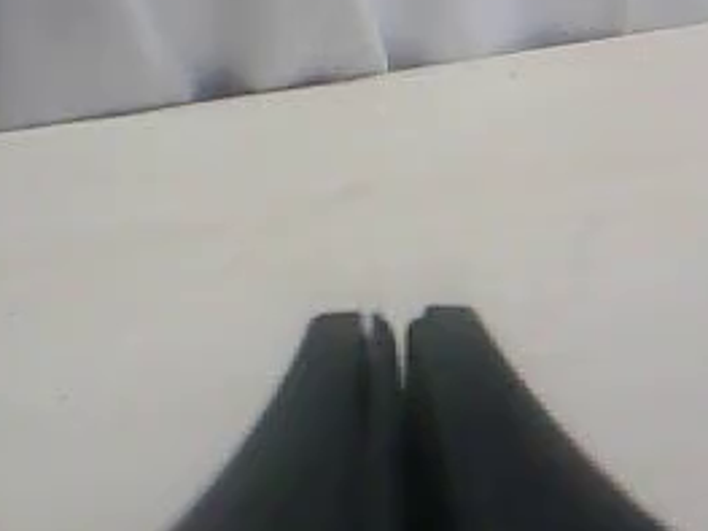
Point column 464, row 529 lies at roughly 8.2 centimeters from the camera.
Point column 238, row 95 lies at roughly 69.2 centimeters from the camera.
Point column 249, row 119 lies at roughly 66.0 centimeters from the camera.
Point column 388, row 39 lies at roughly 68.7 centimeters from the camera.
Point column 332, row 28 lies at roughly 67.1 centimeters from the camera.
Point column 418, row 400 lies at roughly 10.1 centimeters from the camera.
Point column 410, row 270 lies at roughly 52.8 centimeters from the camera.
